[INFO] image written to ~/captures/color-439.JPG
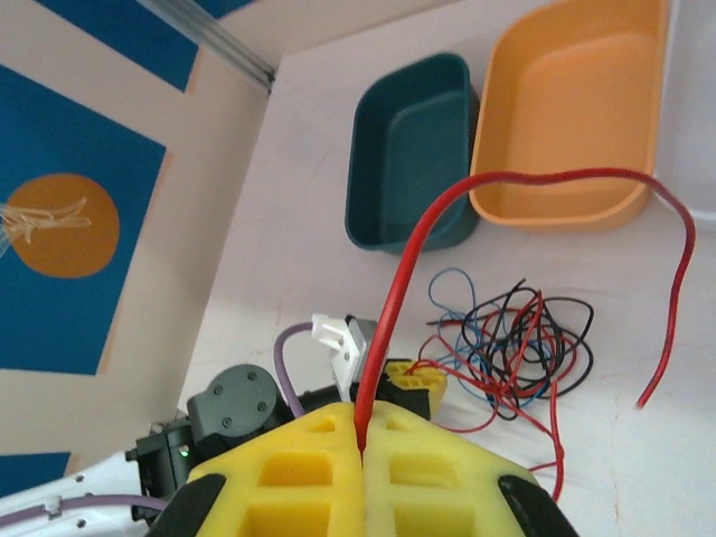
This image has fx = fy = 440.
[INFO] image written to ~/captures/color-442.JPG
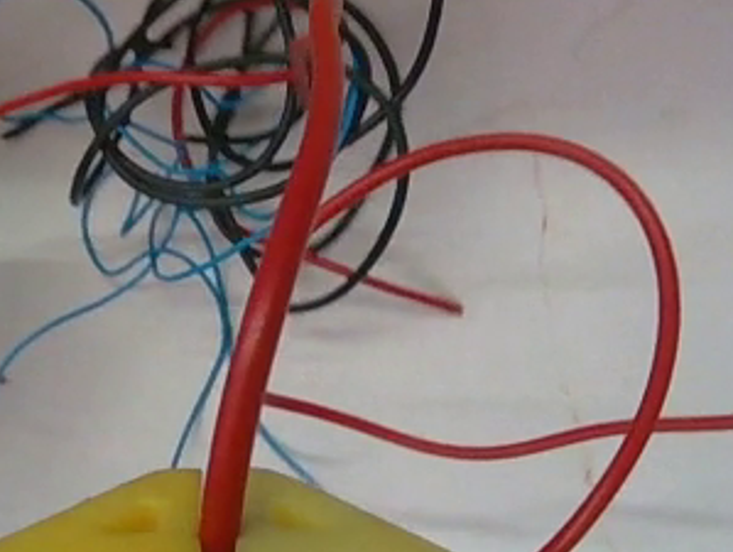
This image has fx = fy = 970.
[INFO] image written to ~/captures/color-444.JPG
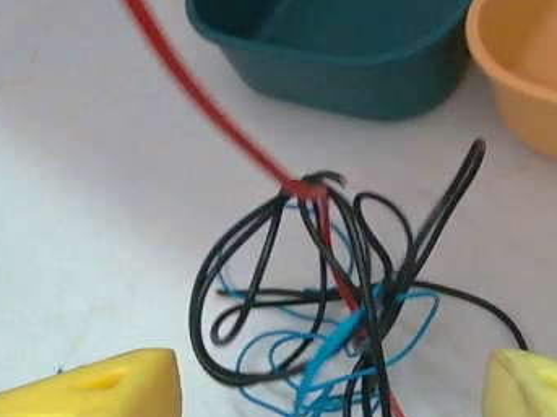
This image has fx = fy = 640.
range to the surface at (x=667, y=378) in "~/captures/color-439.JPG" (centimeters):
36.7
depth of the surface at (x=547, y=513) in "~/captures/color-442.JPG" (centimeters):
29.8
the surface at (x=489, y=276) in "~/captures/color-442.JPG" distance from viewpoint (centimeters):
29.9
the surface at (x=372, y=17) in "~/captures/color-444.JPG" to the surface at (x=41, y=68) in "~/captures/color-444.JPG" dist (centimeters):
24.9
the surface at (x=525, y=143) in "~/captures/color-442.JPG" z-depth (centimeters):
29.0
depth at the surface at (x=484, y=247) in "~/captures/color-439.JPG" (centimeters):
50.0
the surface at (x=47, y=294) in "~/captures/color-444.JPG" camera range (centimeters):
36.6
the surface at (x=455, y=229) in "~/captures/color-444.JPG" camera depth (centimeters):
30.7
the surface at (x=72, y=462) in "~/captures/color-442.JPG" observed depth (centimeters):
35.4
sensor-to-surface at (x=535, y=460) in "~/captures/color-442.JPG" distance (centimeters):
29.8
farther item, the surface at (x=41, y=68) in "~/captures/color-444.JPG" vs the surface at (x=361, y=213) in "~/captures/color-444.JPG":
surface at (x=41, y=68) in "~/captures/color-444.JPG"
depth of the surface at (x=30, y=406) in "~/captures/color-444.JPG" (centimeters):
7.7
